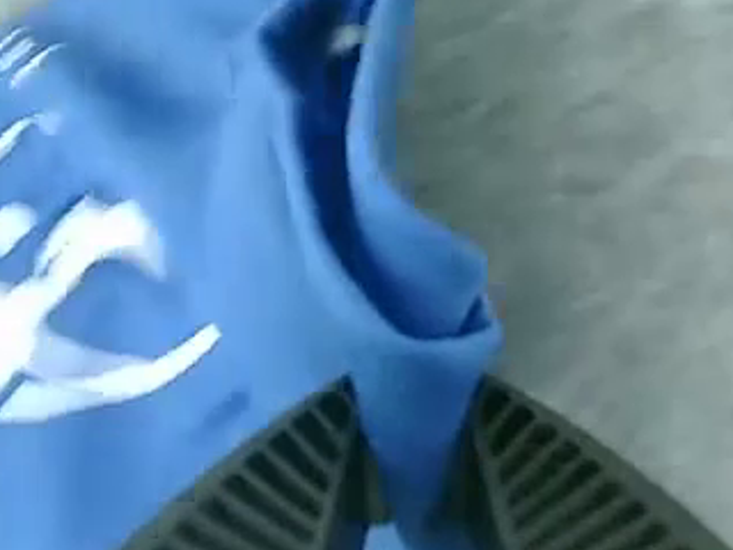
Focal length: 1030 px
Let me know the depth of the surface at (x=298, y=480).
Answer:
roughly 109 mm
For this photo, is the surface at (x=518, y=521) or the surface at (x=564, y=218) closer to the camera?
Answer:
the surface at (x=518, y=521)
camera to the surface at (x=475, y=8) distance pls
Answer:
roughly 316 mm
Determine whether the surface at (x=670, y=250) or the surface at (x=692, y=539) is closer to the camera.
Answer:
the surface at (x=692, y=539)
what depth is the surface at (x=280, y=546) at
Answer:
roughly 101 mm
Using depth, how far is the surface at (x=692, y=539) from the surface at (x=670, y=250)?
Answer:
roughly 211 mm
What is the true 3D distance from the surface at (x=475, y=8) to the surface at (x=564, y=218)?
Answer:
roughly 72 mm
